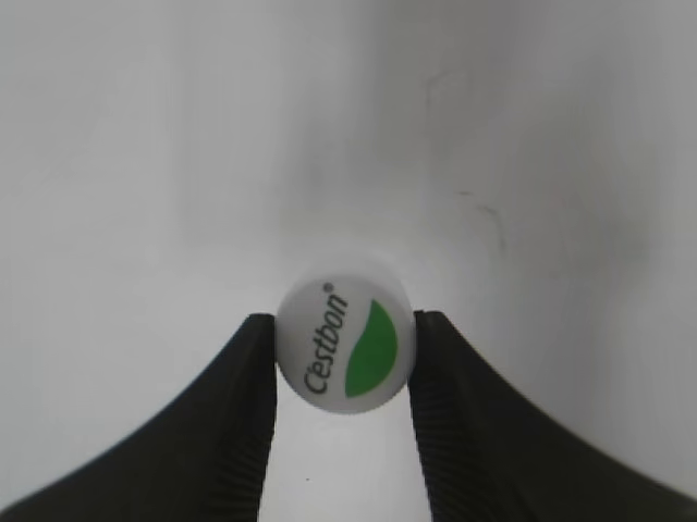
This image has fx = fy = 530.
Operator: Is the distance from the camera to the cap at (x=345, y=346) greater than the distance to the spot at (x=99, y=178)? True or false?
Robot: false
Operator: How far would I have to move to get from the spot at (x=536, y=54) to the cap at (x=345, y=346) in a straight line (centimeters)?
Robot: Around 10.7 centimeters.
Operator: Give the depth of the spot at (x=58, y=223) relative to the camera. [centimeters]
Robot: Somewhere near 18.1 centimeters.
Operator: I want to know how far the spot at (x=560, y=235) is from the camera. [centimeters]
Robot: 16.7 centimeters.
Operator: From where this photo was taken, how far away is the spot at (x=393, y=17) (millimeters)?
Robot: I'd estimate 161 millimeters.
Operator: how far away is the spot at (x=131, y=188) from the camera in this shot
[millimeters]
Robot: It's about 177 millimeters away.
